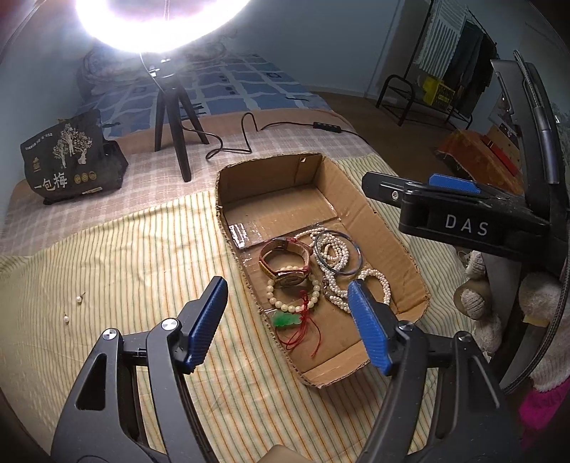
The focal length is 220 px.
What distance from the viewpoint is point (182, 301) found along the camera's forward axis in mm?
219

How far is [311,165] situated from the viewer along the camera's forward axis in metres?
0.327

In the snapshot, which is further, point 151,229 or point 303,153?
point 303,153

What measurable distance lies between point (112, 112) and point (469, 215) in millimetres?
862

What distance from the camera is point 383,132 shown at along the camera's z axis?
1364 millimetres

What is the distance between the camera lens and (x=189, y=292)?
0.747 ft

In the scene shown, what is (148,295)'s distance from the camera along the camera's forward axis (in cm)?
21.4

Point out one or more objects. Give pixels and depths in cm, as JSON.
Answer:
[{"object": "green pendant", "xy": [285, 320], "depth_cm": 21.7}, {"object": "cardboard box", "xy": [380, 248], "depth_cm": 26.6}, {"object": "striped cloth", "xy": [125, 271], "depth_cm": 22.3}]

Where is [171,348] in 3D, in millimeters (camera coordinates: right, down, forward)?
(-42, 46, 64)

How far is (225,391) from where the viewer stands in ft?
0.558

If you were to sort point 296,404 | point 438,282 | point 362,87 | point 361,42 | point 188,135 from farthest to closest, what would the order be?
1. point 362,87
2. point 361,42
3. point 188,135
4. point 438,282
5. point 296,404

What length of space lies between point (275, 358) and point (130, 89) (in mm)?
1039

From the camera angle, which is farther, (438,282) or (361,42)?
(361,42)

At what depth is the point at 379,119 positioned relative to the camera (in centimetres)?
150.5

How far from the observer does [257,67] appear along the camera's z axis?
89.1cm

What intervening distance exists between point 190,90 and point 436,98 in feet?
6.745

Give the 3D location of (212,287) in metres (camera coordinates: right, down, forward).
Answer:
(-0.038, 0.033, 0.106)

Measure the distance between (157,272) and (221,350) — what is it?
0.123 metres
